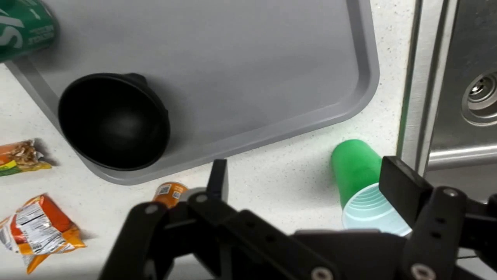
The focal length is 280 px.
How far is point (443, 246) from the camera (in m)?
0.077
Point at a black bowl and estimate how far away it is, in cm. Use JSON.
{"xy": [115, 122], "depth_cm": 36.7}
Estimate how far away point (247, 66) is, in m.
0.350
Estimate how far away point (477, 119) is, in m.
0.544
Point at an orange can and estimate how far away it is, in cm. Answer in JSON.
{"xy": [170, 193], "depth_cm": 41.6}
